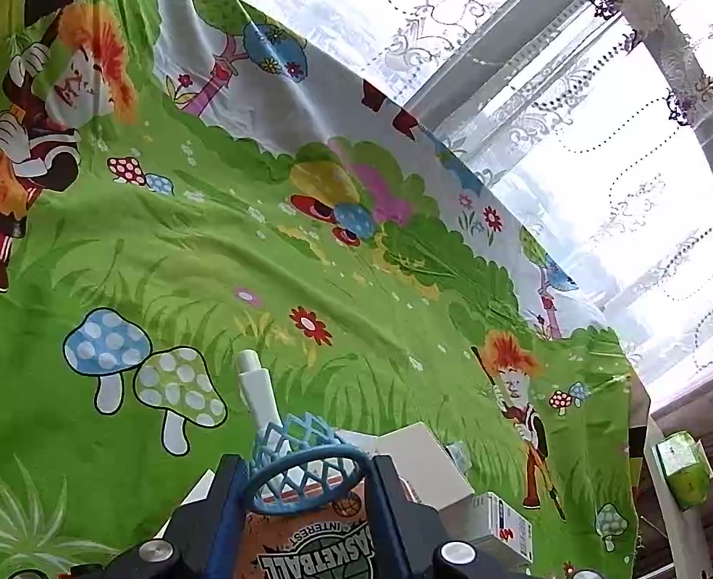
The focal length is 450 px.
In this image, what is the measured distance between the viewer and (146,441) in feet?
0.643

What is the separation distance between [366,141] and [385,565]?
1.758 feet

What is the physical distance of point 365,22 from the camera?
52.5 cm

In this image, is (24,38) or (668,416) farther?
(668,416)

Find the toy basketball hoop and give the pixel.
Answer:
(308, 562)

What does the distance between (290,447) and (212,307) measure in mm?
196

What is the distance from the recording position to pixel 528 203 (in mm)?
711

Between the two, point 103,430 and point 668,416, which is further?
point 668,416

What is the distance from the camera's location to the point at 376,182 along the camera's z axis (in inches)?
21.93

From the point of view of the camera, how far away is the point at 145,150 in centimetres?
34.5

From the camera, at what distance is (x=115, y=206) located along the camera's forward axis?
0.922 feet

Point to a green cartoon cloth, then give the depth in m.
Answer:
(94,255), 0.245 m

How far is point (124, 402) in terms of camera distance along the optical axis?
0.655 feet

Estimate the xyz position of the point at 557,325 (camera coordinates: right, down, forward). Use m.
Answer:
(0.331, 0.049, 0.680)

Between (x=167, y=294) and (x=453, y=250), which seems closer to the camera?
(x=167, y=294)

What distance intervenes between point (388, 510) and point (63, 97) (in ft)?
1.092

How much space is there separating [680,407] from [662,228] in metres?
0.495

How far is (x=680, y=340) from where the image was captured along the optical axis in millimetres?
809

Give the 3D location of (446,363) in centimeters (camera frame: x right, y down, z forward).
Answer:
(10.0, 7.9, 47.9)
